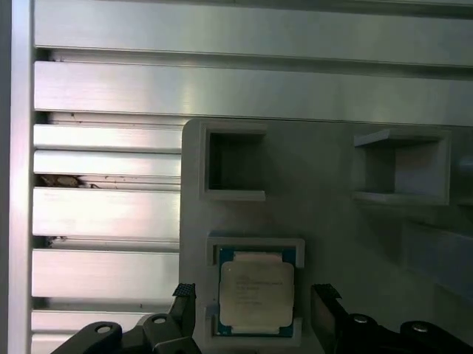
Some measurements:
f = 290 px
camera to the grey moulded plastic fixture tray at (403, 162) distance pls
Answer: roughly 17.5 centimetres
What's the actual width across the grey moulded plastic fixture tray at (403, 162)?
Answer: roughly 5.0 centimetres
